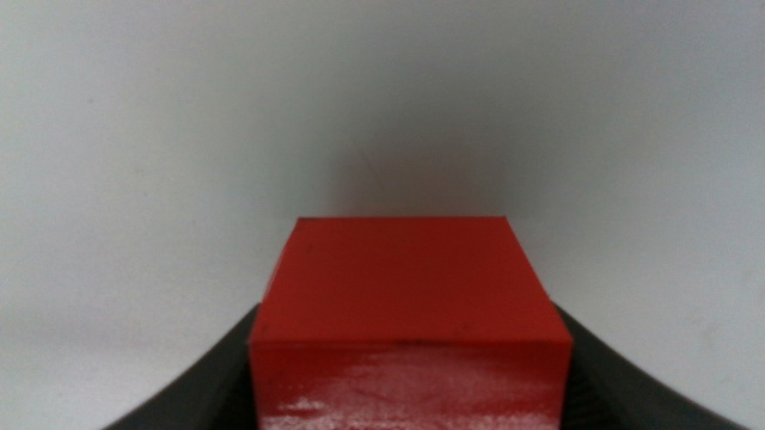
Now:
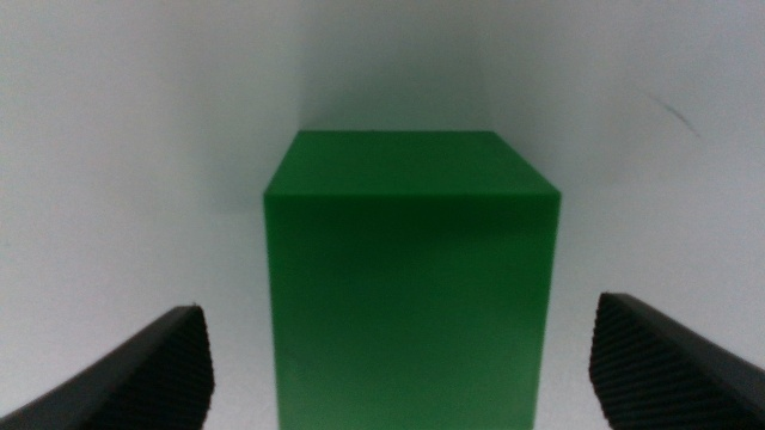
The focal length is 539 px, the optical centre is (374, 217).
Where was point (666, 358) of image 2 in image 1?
on the gripper
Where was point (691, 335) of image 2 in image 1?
on the gripper
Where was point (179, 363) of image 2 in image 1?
on the gripper
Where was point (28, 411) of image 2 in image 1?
on the gripper
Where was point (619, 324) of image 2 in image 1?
on the gripper
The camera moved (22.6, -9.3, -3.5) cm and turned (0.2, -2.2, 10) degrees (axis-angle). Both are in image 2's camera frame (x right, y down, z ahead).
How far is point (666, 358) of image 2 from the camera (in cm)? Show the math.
Match in image 1: it moves with the camera, so can't triangulate
Estimated depth ≈ 9.7 cm
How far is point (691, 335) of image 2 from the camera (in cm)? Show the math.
Match in image 1: it moves with the camera, so can't triangulate
Estimated depth ≈ 10.0 cm
